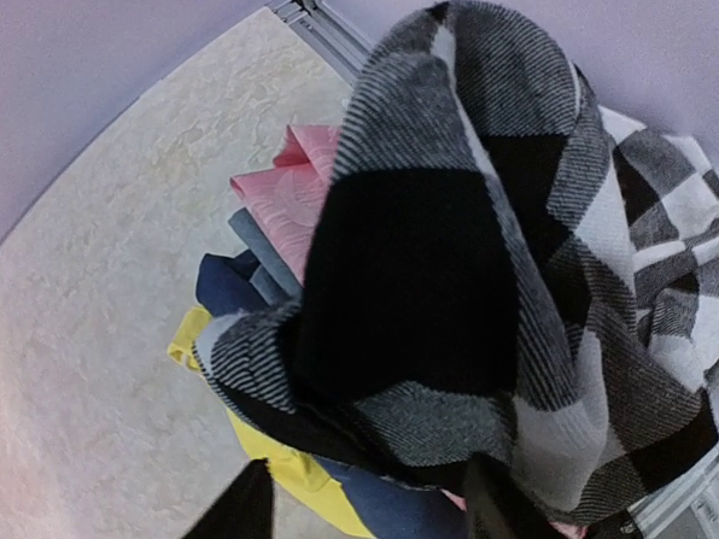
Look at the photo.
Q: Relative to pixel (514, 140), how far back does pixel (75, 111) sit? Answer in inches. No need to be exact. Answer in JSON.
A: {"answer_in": 15}
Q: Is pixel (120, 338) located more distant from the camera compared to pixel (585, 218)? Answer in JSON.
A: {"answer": true}
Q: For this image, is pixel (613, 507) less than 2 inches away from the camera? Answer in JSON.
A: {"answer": false}
